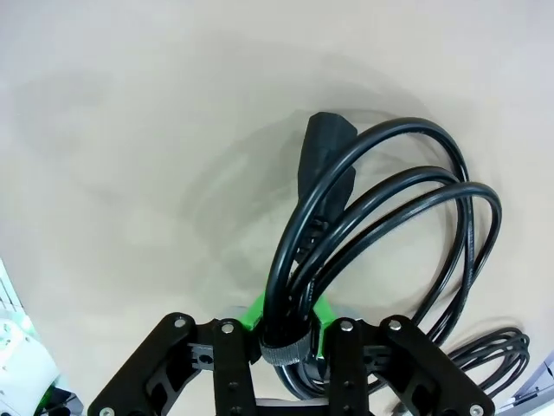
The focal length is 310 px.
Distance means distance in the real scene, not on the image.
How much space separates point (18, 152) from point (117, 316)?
12.6cm

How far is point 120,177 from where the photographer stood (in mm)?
142

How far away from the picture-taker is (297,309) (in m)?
0.12

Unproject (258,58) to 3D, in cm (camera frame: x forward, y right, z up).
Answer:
(12.1, -0.9, 6.8)

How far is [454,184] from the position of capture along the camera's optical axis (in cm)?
12.0

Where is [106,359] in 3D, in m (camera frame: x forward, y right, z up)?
(0.212, -0.145, -0.118)

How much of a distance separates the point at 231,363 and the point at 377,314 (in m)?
0.13

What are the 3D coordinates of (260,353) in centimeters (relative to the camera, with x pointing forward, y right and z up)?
(12.6, -0.8, -5.9)

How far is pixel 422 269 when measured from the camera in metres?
0.18

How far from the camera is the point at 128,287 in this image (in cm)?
17.6

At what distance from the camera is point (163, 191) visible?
0.484 ft

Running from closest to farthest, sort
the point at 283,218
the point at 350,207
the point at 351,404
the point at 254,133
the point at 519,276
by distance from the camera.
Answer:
the point at 351,404
the point at 350,207
the point at 254,133
the point at 283,218
the point at 519,276

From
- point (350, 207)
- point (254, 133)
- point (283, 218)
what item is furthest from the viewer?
point (283, 218)

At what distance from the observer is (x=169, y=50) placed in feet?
0.38

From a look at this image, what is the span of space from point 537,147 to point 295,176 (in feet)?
0.51

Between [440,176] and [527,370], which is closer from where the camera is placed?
[440,176]

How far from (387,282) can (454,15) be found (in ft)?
0.51

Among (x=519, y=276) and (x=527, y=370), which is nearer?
(x=519, y=276)

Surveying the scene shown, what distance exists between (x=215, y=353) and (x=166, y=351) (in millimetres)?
18

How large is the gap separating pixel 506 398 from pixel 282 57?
1.713 ft

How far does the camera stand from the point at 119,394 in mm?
75

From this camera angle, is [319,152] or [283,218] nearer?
[319,152]

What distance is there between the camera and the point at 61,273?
0.17 m
